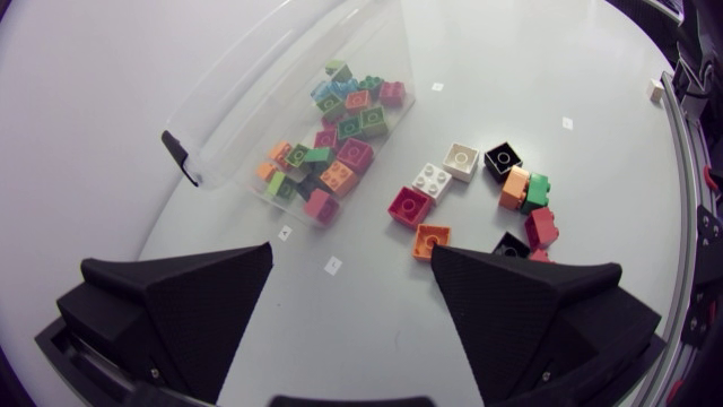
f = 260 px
- the spot at pixel x=486, y=79 camera range (mm): 314
- the spot at pixel x=524, y=266 depth (mm): 56
- 3D dist the spot at pixel x=293, y=41 to the spot at pixel x=445, y=224 (mm): 313
- the spot at pixel x=541, y=162 distance from the spot at pixel x=402, y=105 (mm): 189
- range to the spot at pixel x=402, y=105 (mm): 319
- depth of the spot at pixel x=293, y=41 (mm): 320
